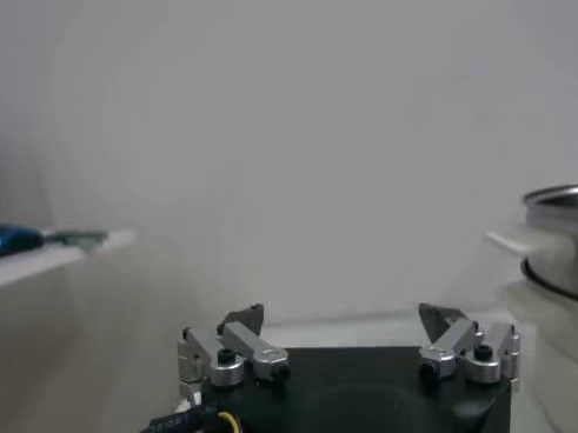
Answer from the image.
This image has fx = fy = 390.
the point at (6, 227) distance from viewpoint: 48 centimetres
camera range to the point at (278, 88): 65 centimetres
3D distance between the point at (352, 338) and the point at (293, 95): 41 centimetres
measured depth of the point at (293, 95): 64 centimetres
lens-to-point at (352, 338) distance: 61 centimetres
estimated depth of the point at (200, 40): 65 centimetres
